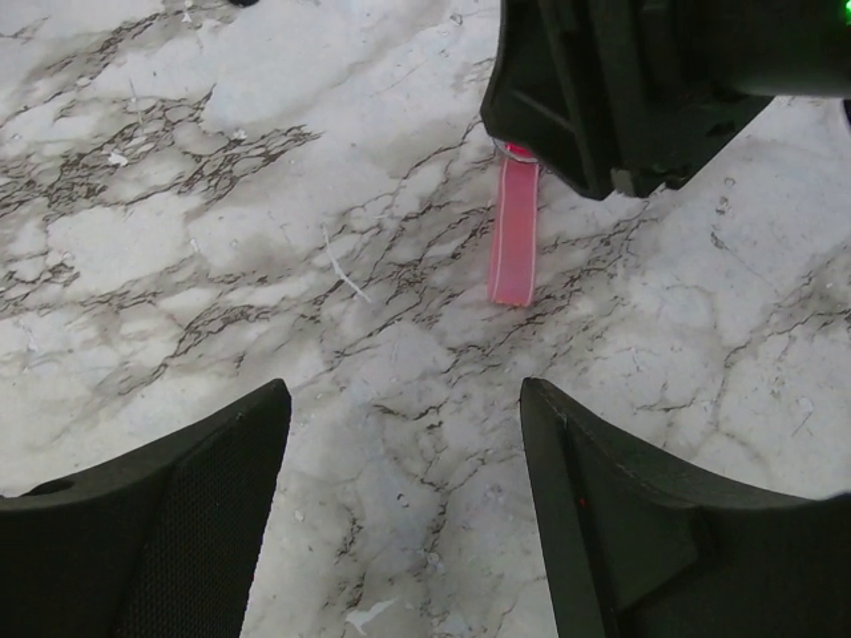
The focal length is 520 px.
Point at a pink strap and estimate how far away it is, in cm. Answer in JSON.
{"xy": [515, 229], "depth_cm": 22.5}
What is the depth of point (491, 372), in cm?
22.4
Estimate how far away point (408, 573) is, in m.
0.199
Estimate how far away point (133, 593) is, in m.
0.070
